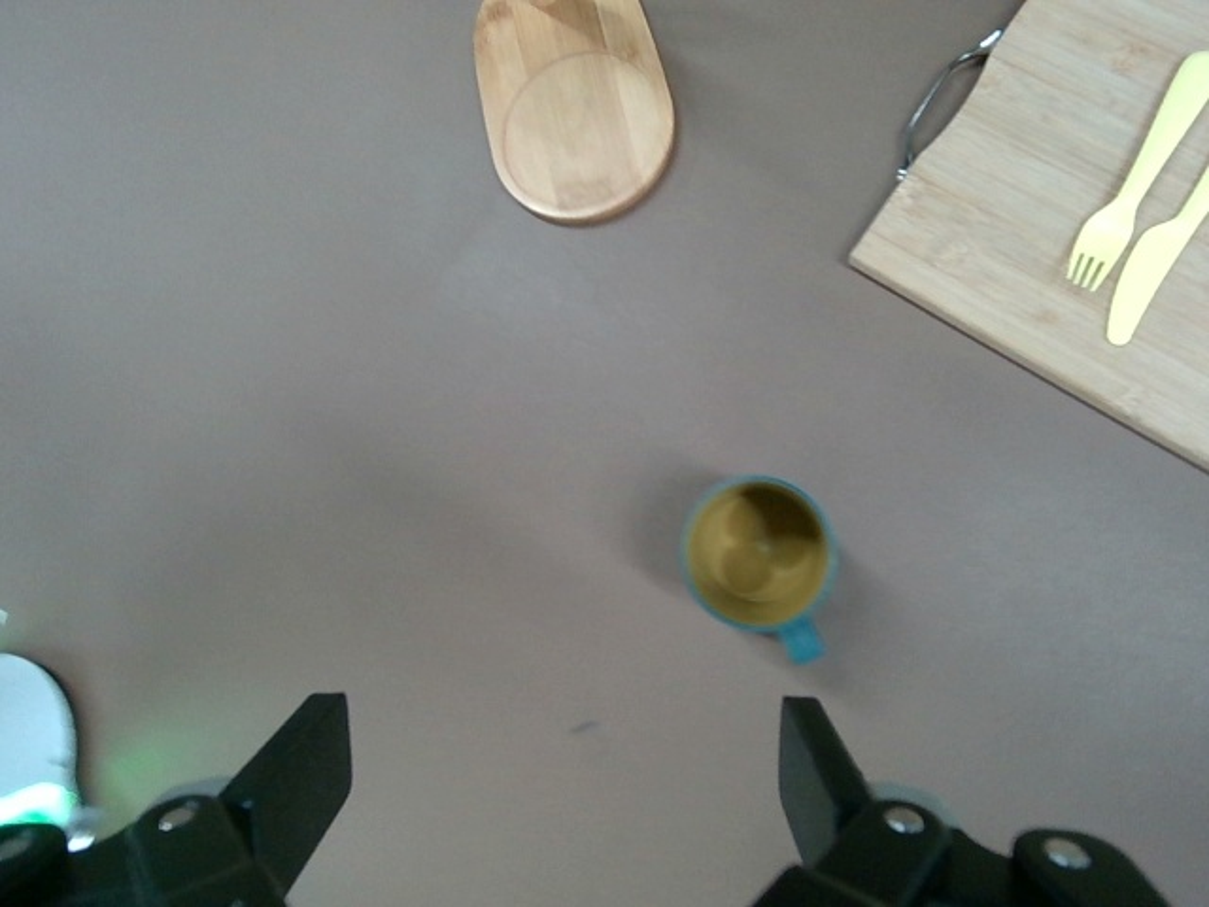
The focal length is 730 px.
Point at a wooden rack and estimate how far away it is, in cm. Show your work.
Location: (577, 114)
Opposite edges: (482, 112), (675, 112)
Size in the image = 675 − 482 = 193 px
Physical size ≈ 14.7 cm
Depth = focal length × physical size ÷ size in the image = 730 × 14.7 ÷ 193 = 55.6 cm
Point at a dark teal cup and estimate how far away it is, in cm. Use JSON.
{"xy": [762, 550], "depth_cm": 47.2}
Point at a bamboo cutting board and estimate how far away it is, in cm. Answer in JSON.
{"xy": [1004, 208], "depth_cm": 45.4}
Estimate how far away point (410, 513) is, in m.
0.543
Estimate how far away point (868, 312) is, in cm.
48.3
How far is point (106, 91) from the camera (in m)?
0.651
